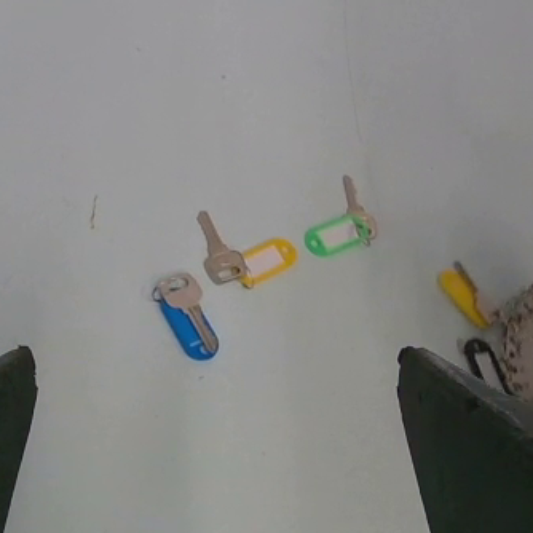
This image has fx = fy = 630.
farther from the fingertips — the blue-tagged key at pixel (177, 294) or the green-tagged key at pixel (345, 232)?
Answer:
The green-tagged key
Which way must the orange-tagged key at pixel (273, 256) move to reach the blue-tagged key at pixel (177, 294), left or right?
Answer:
Left
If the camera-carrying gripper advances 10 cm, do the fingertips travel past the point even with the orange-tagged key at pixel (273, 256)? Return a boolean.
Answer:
False
